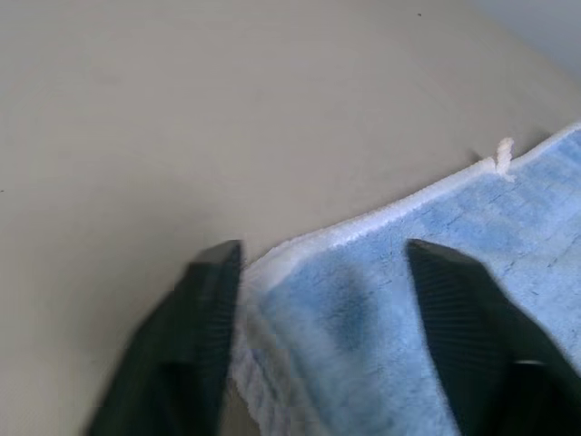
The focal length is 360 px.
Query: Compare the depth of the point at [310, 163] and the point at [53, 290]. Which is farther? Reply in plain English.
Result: In terms of distance to the camera, between the point at [310, 163] and the point at [53, 290] the larger belongs to the point at [310, 163].
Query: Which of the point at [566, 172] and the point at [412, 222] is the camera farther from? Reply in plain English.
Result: Of the point at [566, 172] and the point at [412, 222], the one farther from the camera is the point at [566, 172].
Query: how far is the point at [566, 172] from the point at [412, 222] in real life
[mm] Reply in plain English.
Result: The straight-line distance between the point at [412, 222] and the point at [566, 172] is 188 millimeters.
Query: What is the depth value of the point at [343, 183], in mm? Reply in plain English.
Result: The depth of the point at [343, 183] is 197 millimeters.
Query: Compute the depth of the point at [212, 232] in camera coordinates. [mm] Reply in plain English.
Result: The range from the camera to the point at [212, 232] is 146 millimeters.
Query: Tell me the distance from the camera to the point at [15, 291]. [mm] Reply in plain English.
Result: The point at [15, 291] lies at roughly 113 millimeters from the camera.
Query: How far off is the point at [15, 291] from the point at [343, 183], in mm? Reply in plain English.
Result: A string stretched from the point at [343, 183] to the point at [15, 291] would measure 150 millimeters.
